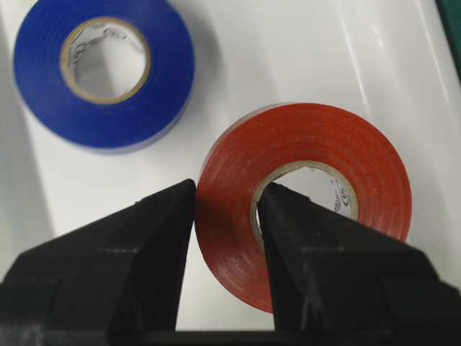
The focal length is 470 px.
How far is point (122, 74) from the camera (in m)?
0.212
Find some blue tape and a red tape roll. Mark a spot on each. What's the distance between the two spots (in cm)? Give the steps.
Blue tape: pixel (122, 124), depth ~ 19.3 cm
Red tape roll: pixel (327, 137), depth ~ 14.4 cm
Difference in the image plane ~ 7.5 cm
Depth difference = 19.3 - 14.4 = 4.9 cm
Straight-line distance = sqrt(difference in the image plane**2 + depth difference**2) = sqrt(7.5**2 + 4.9**2) = 9.0 cm
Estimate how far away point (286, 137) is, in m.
0.144
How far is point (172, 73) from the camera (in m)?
0.198
